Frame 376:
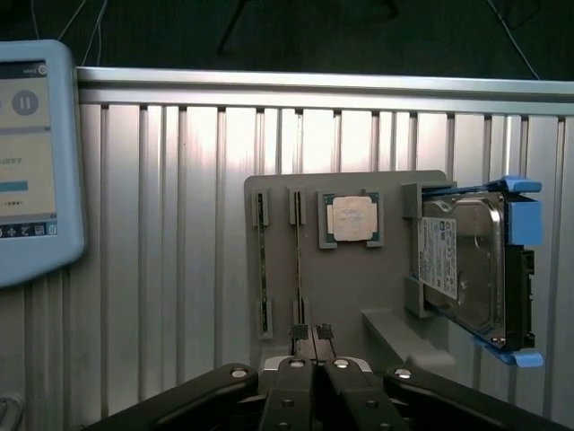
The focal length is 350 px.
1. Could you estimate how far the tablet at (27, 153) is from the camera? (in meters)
The camera is 0.330 m from the tablet at (27, 153).
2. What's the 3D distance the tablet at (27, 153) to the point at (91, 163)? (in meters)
Around 0.054 m, point to point.
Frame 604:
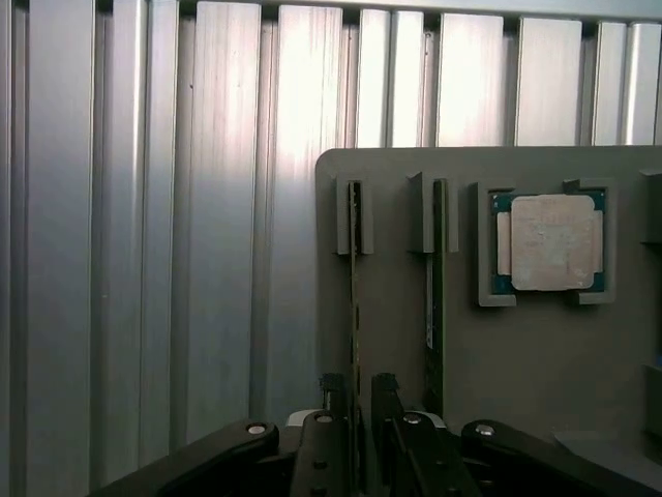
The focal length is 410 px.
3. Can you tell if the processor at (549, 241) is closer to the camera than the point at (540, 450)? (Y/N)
N.
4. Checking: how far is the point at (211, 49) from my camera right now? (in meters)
Somewhere near 0.198 m.
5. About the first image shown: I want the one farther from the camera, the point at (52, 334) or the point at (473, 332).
It's the point at (52, 334).
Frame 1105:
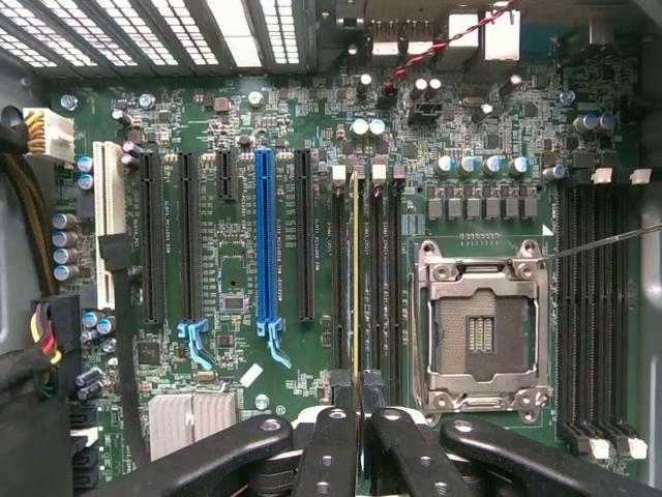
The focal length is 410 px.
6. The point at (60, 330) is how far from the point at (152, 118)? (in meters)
Estimated: 0.119 m.
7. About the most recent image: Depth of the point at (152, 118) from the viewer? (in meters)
Its depth is about 0.219 m.
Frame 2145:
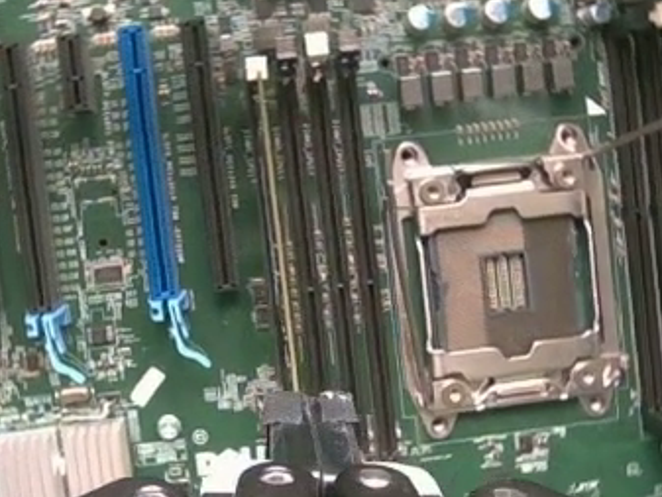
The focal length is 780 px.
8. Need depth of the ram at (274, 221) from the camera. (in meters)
Roughly 0.267 m.
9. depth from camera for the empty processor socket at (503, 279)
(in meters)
Close to 0.279 m.
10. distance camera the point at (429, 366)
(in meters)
I'd say 0.279 m.
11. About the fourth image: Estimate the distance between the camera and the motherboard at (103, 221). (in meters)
I'd say 0.262 m.
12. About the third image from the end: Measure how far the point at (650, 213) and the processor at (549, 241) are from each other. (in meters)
0.059 m or so.
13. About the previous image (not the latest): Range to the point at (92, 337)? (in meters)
0.213 m from the camera.
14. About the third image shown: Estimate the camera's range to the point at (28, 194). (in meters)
About 0.200 m.
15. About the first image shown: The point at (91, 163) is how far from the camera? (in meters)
Close to 0.360 m.
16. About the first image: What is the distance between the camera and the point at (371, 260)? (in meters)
Roughly 0.361 m from the viewpoint.
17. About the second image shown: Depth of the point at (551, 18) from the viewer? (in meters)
The depth is 0.200 m.
